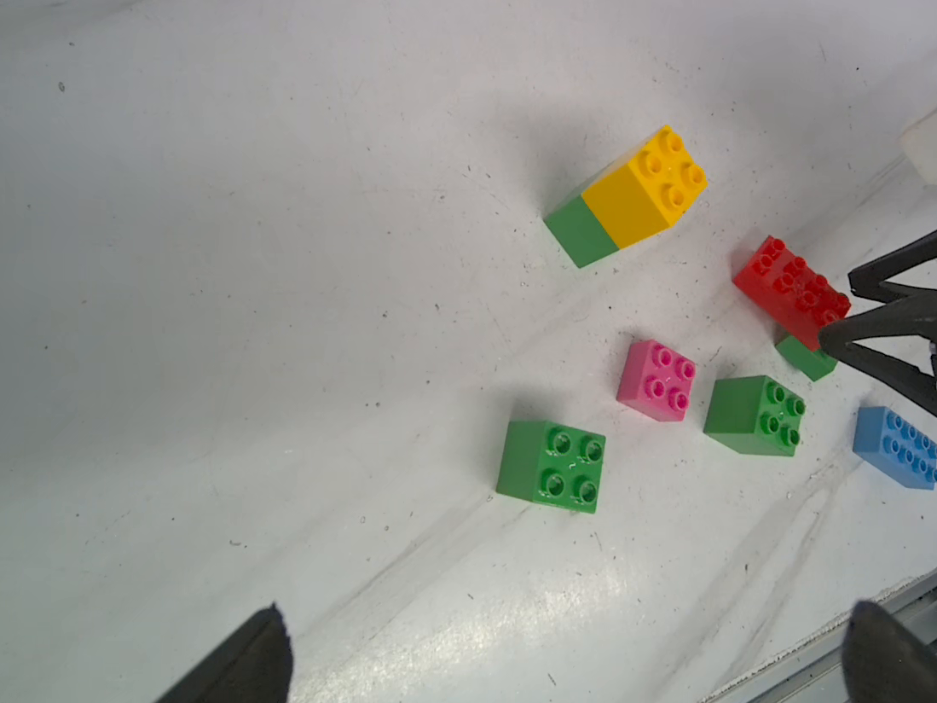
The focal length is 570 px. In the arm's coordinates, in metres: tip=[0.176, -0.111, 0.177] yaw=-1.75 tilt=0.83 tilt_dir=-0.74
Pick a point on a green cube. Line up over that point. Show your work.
Green cube: pixel (552, 456)
Going straight down, the gripper lands at: (341, 512)
Gap right in the picture ≈ 0.076 m
Gap up in the picture ≈ 0.021 m
Picture right, in the arm's axes = (cos(yaw), sin(yaw)) = (cos(-1.75), sin(-1.75)) = (-0.178, -0.984)
Picture up, in the arm's axes = (-sin(yaw), cos(yaw)) = (0.984, -0.178)
Move = gap right × picture right + gap up × picture up = 0.076 × (-0.178, -0.984) + 0.021 × (0.984, -0.178) = (0.007, -0.079) m
New position = tip + move = (0.176, -0.111) + (0.007, -0.079) = (0.183, -0.190) m
Length of the move = √(0.007² + (-0.079)²) = 0.079 m
Lined up before the move (within 0.02 m)? 0.079 ≥ 0.02, so no
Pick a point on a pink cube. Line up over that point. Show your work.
Pink cube: pixel (660, 374)
Going straight down, the gripper lands at: (341, 512)
Gap right in the picture ≈ 0.151 m
Gap up in the picture ≈ 0.057 m
Picture right, in the arm's axes = (cos(yaw), sin(yaw)) = (cos(-1.75), sin(-1.75)) = (-0.178, -0.984)
Picture up, in the arm's axes = (-sin(yaw), cos(yaw)) = (0.984, -0.178)
Move = gap right × picture right + gap up × picture up = 0.151 × (-0.178, -0.984) + 0.057 × (0.984, -0.178) = (0.029, -0.159) m
New position = tip + move = (0.176, -0.111) + (0.029, -0.159) = (0.205, -0.270) m
Length of the move = √(0.029² + (-0.159)²) = 0.162 m
Lined up before the move (within 0.02 m)? 0.162 ≥ 0.02, so no
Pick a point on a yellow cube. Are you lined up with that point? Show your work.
Yellow cube: pixel (654, 182)
Going straight down, the gripper lands at: (341, 512)
Gap right in the picture ≈ 0.101 m
Gap up in the picture ≈ 0.125 m
Picture right, in the arm's axes = (cos(yaw), sin(yaw)) = (cos(-1.75), sin(-1.75)) = (-0.178, -0.984)
Picture up, in the arm's axes = (-sin(yaw), cos(yaw)) = (0.984, -0.178)
Move = gap right × picture right + gap up × picture up = 0.101 × (-0.178, -0.984) + 0.125 × (0.984, -0.178) = (0.105, -0.122) m
New position = tip + move = (0.176, -0.111) + (0.105, -0.122) = (0.281, -0.233) m
Length of the move = √(0.105² + (-0.122)²) = 0.161 m
Lined up (within 0.02 m)? 0.161 ≥ 0.02, so no
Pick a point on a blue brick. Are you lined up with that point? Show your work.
Blue brick: pixel (893, 444)
Going straight down, the gripper lands at: (341, 512)
Gap right in the picture ≈ 0.340 m
Gap up in the picture ≈ 0.022 m
Picture right, in the arm's axes = (cos(yaw), sin(yaw)) = (cos(-1.75), sin(-1.75)) = (-0.178, -0.984)
Picture up, in the arm's axes = (-sin(yaw), cos(yaw)) = (0.984, -0.178)
Move = gap right × picture right + gap up × picture up = 0.340 × (-0.178, -0.984) + 0.022 × (0.984, -0.178) = (-0.039, -0.338) m
New position = tip + move = (0.176, -0.111) + (-0.039, -0.338) = (0.137, -0.449) m
Length of the move = √((-0.039)² + (-0.338)²) = 0.340 m
Lined up (within 0.02 m)? 0.340 ≥ 0.02, so no
